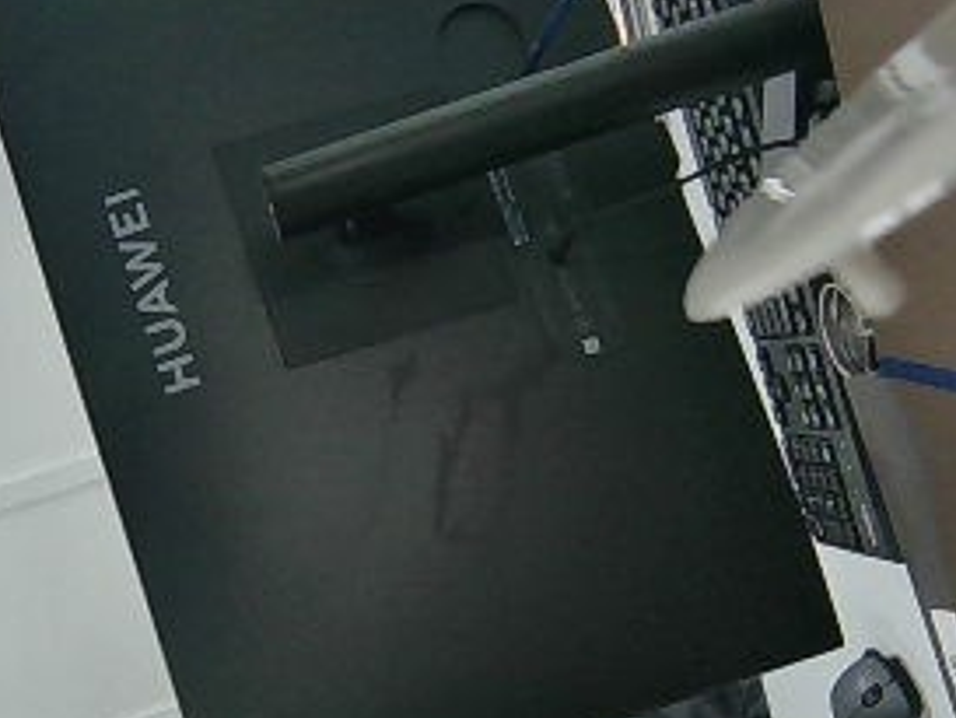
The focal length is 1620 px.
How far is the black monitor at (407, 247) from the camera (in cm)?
80.7
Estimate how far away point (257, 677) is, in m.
0.759
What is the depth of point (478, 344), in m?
0.789
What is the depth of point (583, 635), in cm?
77.1
